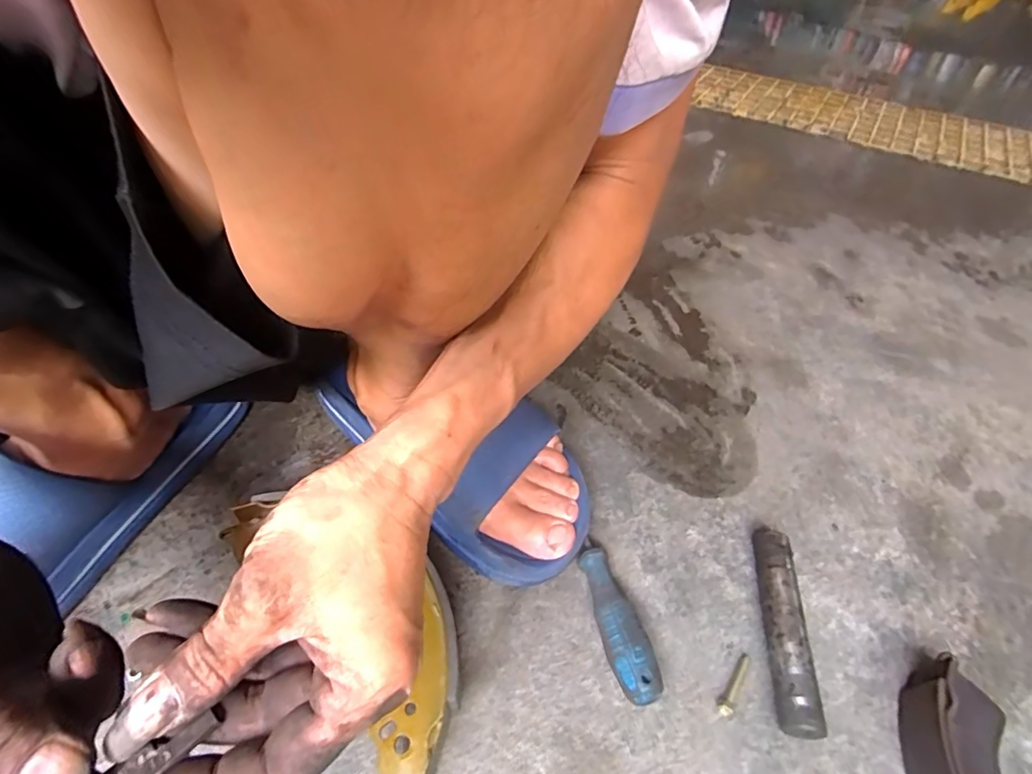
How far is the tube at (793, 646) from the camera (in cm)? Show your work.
Opposite edges: (762, 526), (804, 738)
Actual span ≈ 14.6 cm
Span in pixels = √((804 - 762)² + (738 - 526)²) = 216 px
Focal length ≈ 510 px
Distance from the camera = focal length × actual span / span in pixels = 510 × 14.6 / 216 = 34.5 cm
